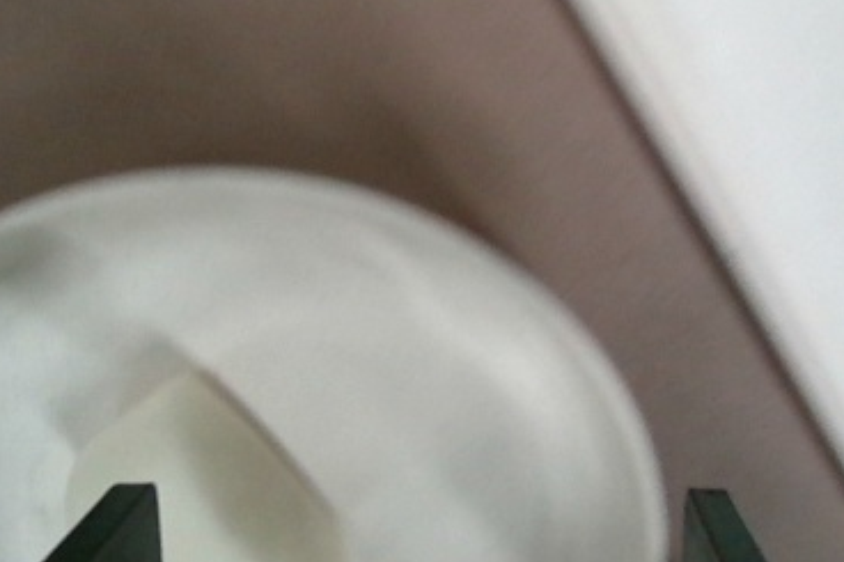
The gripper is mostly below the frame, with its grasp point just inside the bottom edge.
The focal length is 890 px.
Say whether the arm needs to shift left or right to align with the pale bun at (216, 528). Looks like left.
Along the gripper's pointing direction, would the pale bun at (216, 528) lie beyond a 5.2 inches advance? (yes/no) No
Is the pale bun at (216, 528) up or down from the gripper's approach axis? It's down in the gripper's frame.
